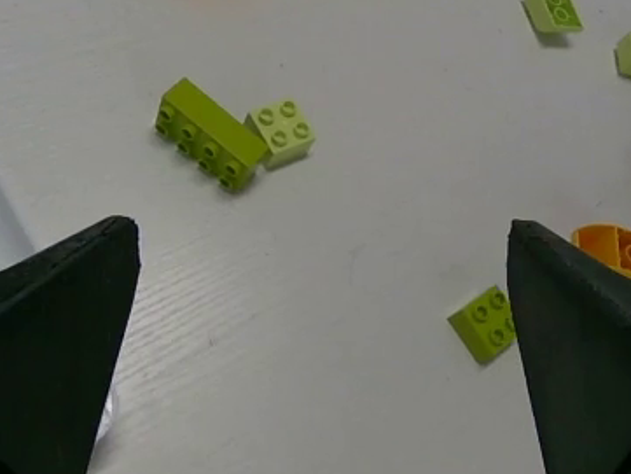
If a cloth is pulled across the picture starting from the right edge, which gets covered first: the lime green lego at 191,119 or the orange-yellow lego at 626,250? the orange-yellow lego
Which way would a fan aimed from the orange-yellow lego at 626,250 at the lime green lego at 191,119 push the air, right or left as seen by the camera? left
